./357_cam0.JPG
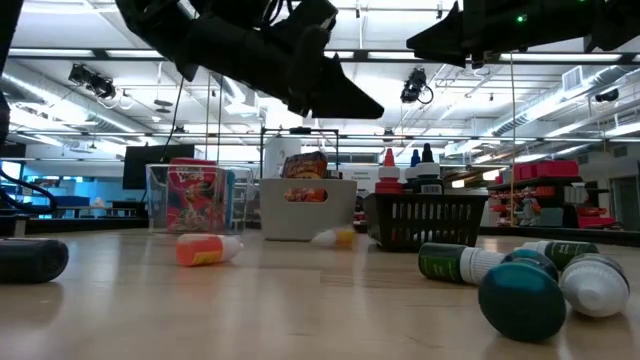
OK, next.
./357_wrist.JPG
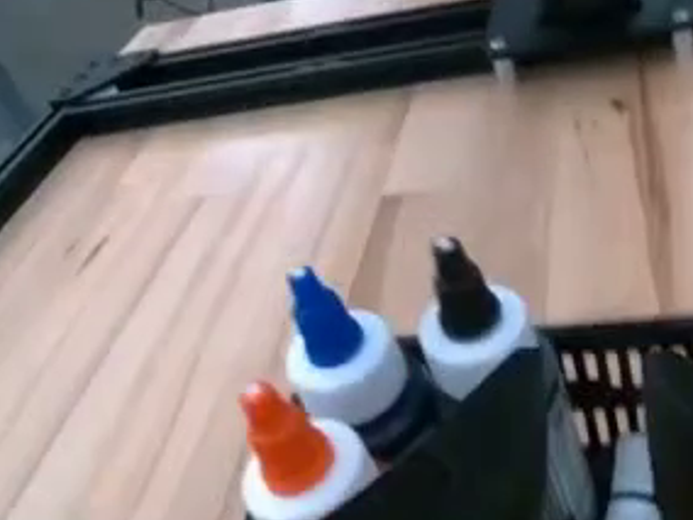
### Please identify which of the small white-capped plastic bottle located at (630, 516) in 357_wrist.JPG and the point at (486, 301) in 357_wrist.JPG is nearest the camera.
the point at (486, 301) in 357_wrist.JPG

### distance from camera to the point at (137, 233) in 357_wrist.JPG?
approx. 0.474 metres

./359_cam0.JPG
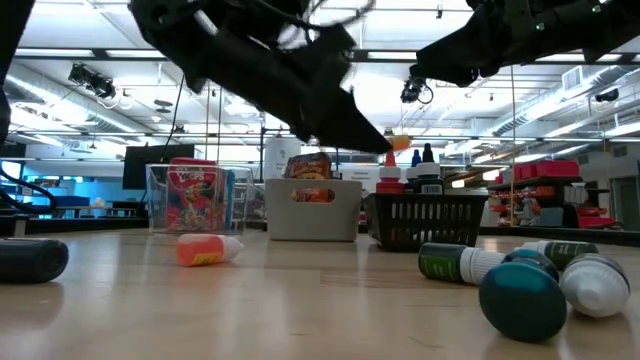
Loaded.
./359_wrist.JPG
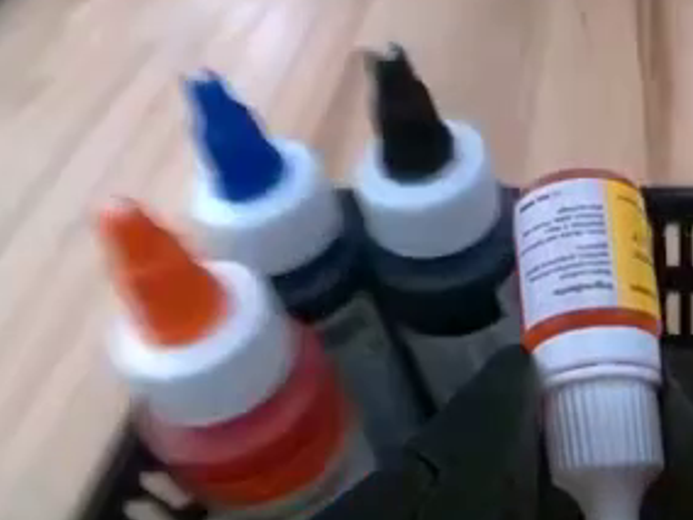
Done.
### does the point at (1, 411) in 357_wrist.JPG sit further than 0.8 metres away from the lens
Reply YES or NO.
NO

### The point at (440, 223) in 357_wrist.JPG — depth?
approx. 0.387 metres

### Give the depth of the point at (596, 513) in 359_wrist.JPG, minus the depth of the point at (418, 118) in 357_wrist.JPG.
-0.378 metres

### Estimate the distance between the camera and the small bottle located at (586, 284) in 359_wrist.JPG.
approx. 0.100 metres

